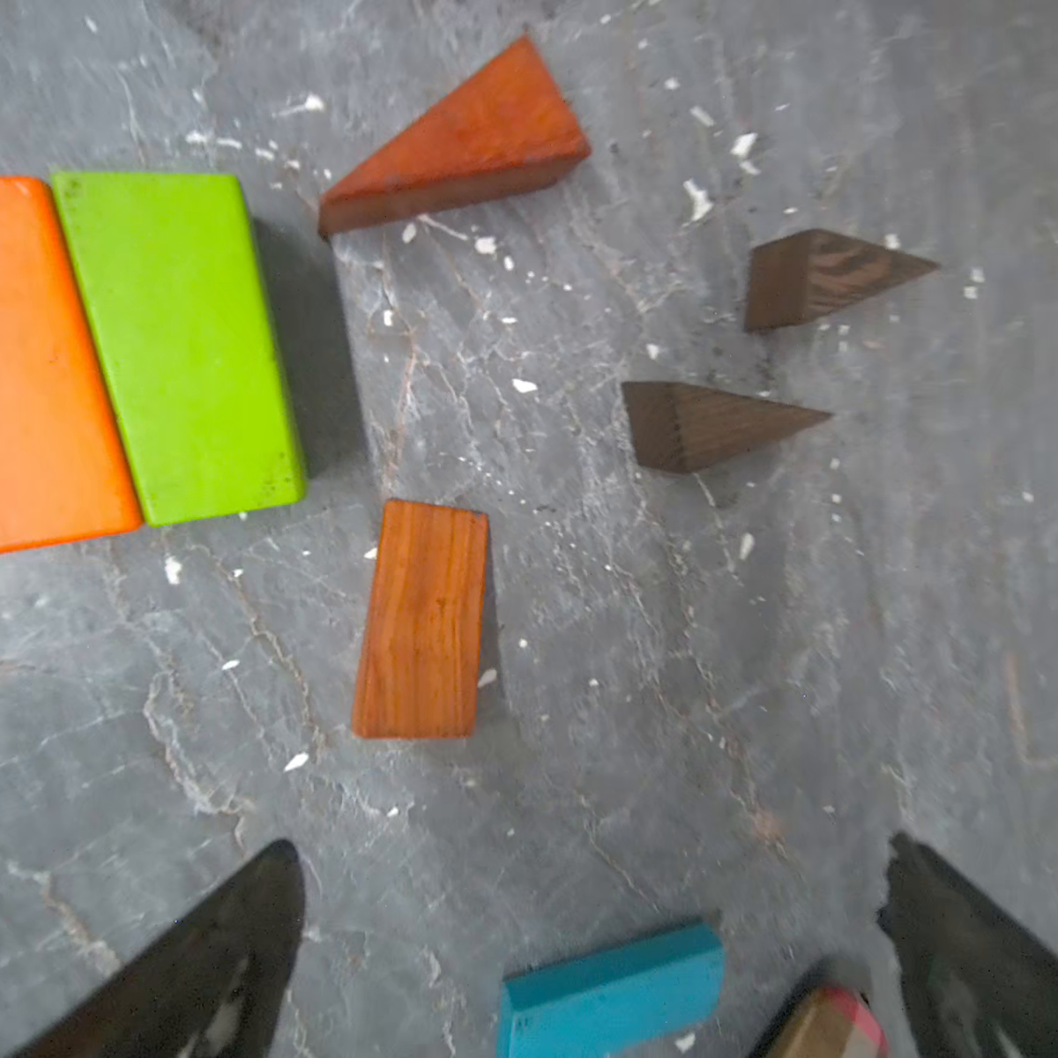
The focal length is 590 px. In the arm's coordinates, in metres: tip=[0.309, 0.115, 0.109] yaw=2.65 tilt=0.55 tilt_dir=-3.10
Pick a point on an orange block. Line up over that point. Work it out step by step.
Orange block: pixel (423, 617)
Spot straight below the gripper: (480, 675)
Offset right in the picture: about -0.013 m
Offset up in the picture: about 0.016 m
Picture right, in the arm's axes = (cos(yaw), sin(yaw)) = (cos(2.65), sin(2.65)) = (-0.882, 0.472)
Picture up, in the arm's axes = (-sin(yaw), cos(yaw)) = (-0.472, -0.882)
Move = offset right * picture right + offset up * picture up = -0.013 * (-0.882, 0.472) + 0.016 * (-0.472, -0.882) = (0.004, -0.020) m
Goal = tip + move = (0.309, 0.115) + (0.004, -0.020) = (0.313, 0.095) m
Length of the move = sqrt(0.004^2 + (-0.020)^2) = 0.02040 m
Lined up already (within 0.02 m)? 0.02040 >= 0.02, so no
